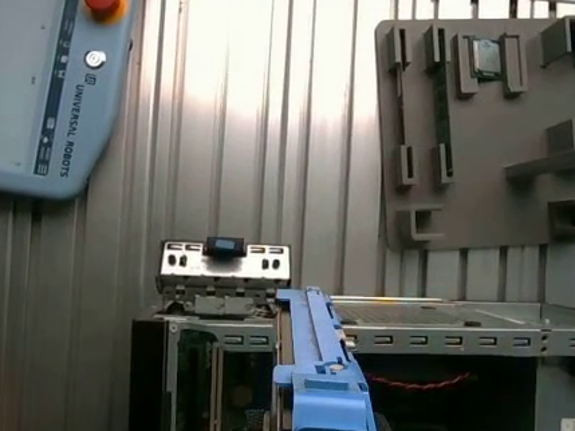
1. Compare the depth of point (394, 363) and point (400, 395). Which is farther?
Point (400, 395).
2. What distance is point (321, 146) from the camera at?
19.7 inches.
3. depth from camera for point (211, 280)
14.0 inches.
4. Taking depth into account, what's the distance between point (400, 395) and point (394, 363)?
6.3 inches.
